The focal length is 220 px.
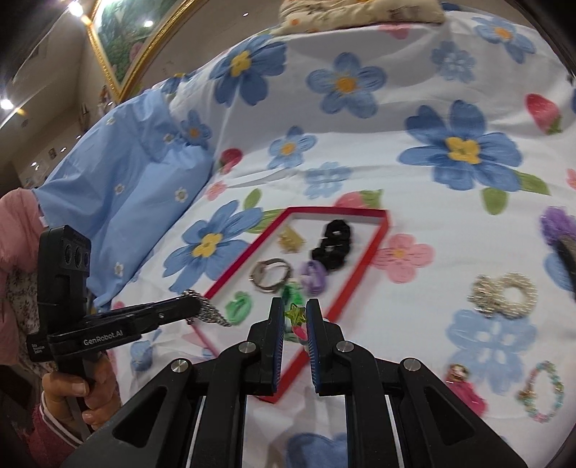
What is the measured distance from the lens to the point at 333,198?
16.49 inches

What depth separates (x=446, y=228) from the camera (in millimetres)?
250

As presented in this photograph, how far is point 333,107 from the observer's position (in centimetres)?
44.2

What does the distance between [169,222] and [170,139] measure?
387 mm

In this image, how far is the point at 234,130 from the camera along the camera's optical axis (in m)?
0.603

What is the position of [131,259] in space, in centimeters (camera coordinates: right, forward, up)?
(-48.7, 53.9, -3.7)

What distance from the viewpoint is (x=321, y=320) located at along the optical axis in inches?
3.96

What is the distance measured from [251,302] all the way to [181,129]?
768 mm

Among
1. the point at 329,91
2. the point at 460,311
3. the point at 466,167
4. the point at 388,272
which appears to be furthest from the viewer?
the point at 329,91

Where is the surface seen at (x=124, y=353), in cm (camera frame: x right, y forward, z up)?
(-33.2, 30.3, -21.0)

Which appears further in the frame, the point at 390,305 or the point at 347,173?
the point at 347,173

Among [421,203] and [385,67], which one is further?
[385,67]

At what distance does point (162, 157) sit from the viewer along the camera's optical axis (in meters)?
0.703

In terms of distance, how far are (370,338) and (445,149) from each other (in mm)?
399

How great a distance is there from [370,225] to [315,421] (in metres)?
0.275

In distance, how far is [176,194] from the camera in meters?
0.640

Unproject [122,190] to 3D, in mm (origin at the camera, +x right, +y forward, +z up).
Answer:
(-645, 639, 212)

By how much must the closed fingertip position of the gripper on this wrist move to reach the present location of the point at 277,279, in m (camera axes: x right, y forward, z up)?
(-0.024, 0.207, -0.013)

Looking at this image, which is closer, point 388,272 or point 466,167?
point 388,272

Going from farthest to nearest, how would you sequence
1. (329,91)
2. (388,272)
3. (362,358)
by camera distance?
(329,91)
(388,272)
(362,358)

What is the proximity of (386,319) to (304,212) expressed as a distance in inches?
10.47

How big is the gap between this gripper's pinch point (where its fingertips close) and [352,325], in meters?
0.126

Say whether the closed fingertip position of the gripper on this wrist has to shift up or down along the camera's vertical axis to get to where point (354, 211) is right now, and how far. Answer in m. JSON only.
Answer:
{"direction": "up", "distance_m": 0.092}

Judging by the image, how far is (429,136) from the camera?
366 mm

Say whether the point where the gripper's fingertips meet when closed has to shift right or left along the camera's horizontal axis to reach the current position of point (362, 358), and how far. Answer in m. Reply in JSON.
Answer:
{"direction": "right", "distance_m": 0.025}

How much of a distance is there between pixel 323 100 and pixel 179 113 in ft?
1.860

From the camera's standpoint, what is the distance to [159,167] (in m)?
0.675
